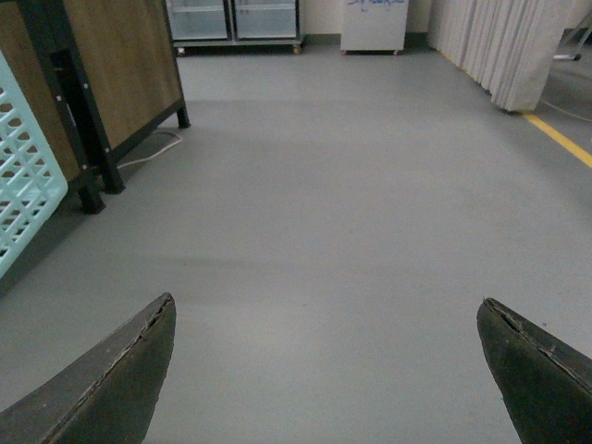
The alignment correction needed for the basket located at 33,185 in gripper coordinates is 26 centimetres to the left and 7 centimetres down.
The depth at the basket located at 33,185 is 35 centimetres.
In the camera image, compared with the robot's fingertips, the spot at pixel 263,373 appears lower.
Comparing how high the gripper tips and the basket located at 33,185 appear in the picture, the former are lower.
